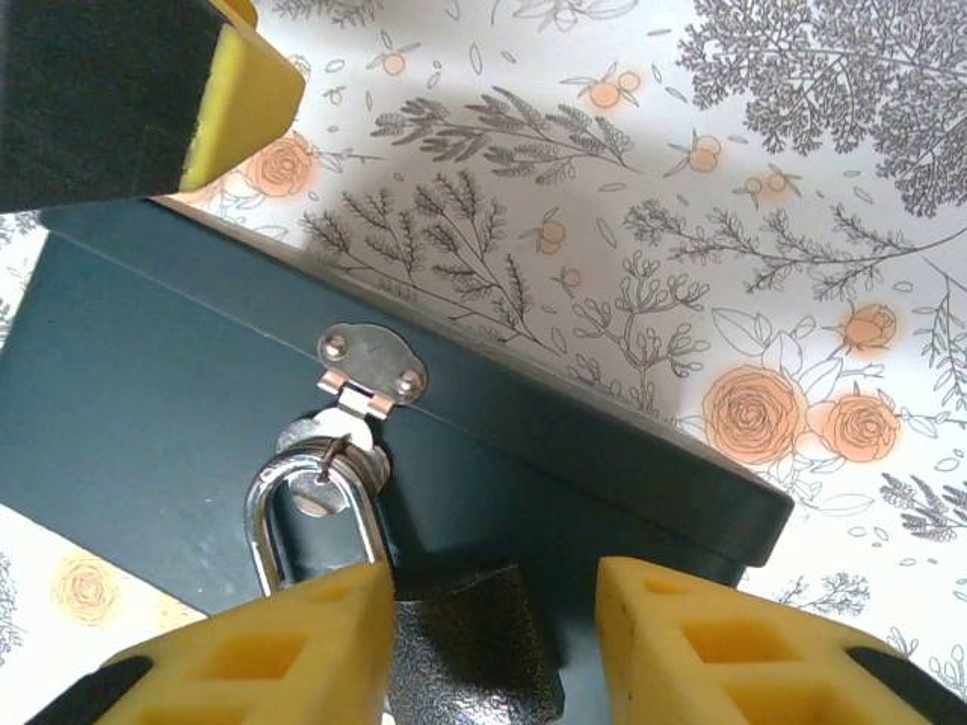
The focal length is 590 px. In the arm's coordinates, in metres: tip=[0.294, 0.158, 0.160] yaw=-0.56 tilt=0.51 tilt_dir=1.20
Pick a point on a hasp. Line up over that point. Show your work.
Hasp: at (370, 366)
Going straight down, the gripper lands at: (500, 568)
Gap right in the picture ≈ -0.024 m
Gap up in the picture ≈ 0.037 m
Picture right, in the arm's axes = (cos(yaw), sin(yaw)) = (cos(-0.56), sin(-0.56)) = (0.847, -0.531)
Picture up, in the arm's axes = (-sin(yaw), cos(yaw)) = (0.531, 0.847)
Move = gap right * picture right + gap up * picture up = -0.024 * (0.847, -0.531) + 0.037 * (0.531, 0.847) = (-0.001, 0.044) m
New position = tip + move = (0.294, 0.158) + (-0.001, 0.044) = (0.293, 0.202) m
Length of the move = sqrt((-0.001)^2 + 0.044^2) = 0.044 m
Lined up before moving (within 0.02 m)? 0.044 >= 0.02, so no
